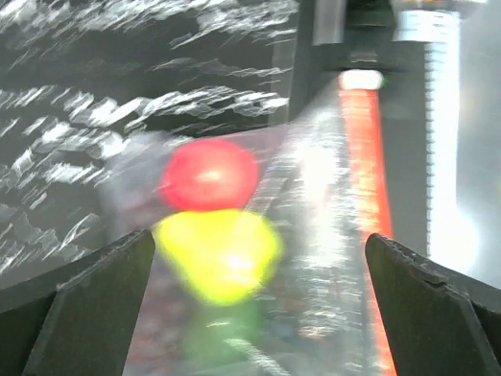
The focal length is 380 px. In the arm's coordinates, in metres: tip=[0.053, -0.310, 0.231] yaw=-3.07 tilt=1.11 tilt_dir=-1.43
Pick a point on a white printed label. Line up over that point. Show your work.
White printed label: pixel (417, 25)
Going straight down, the gripper lands at: (290, 266)
Error right in the picture ≈ 0.137 m
Error up in the picture ≈ 0.253 m
Picture right, in the arm's axes = (cos(yaw), sin(yaw)) = (cos(-3.07), sin(-3.07)) = (-0.997, -0.072)
Picture up, in the arm's axes = (-sin(yaw), cos(yaw)) = (0.072, -0.997)
Move = error right × picture right + error up × picture up = 0.137 × (-0.997, -0.072) + 0.253 × (0.072, -0.997) = (-0.118, -0.262) m
Goal = tip + move = (0.053, -0.310) + (-0.118, -0.262) = (-0.065, -0.572) m
Length of the move = √((-0.118)² + (-0.262)²) = 0.287 m
Lined up before moving (within 0.02 m)? 0.287 ≥ 0.02, so no
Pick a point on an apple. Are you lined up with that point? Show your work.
Apple: pixel (203, 188)
Going straight down, the gripper lands at: (290, 266)
Error right in the picture ≈ -0.067 m
Error up in the picture ≈ 0.059 m
Picture right, in the arm's axes = (cos(yaw), sin(yaw)) = (cos(-3.07), sin(-3.07)) = (-0.997, -0.072)
Picture up, in the arm's axes = (-sin(yaw), cos(yaw)) = (0.072, -0.997)
Move = error right × picture right + error up × picture up = -0.067 × (-0.997, -0.072) + 0.059 × (0.072, -0.997) = (0.071, -0.054) m
Goal = tip + move = (0.053, -0.310) + (0.071, -0.054) = (0.124, -0.364) m
Length of the move = √(0.071² + (-0.054)²) = 0.089 m
Lined up (within 0.02 m)? 0.089 ≥ 0.02, so no
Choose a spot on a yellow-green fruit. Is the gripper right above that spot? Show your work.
Yellow-green fruit: pixel (226, 251)
Going straight down, the gripper lands at: (290, 266)
Error right in the picture ≈ -0.041 m
Error up in the picture ≈ 0.005 m
Picture right, in the arm's axes = (cos(yaw), sin(yaw)) = (cos(-3.07), sin(-3.07)) = (-0.997, -0.072)
Picture up, in the arm's axes = (-sin(yaw), cos(yaw)) = (0.072, -0.997)
Move = error right × picture right + error up × picture up = -0.041 × (-0.997, -0.072) + 0.005 × (0.072, -0.997) = (0.041, -0.002) m
Goal = tip + move = (0.053, -0.310) + (0.041, -0.002) = (0.094, -0.312) m
Length of the move = √(0.041² + (-0.002)²) = 0.041 m
Lined up (within 0.02 m)? 0.041 ≥ 0.02, so no
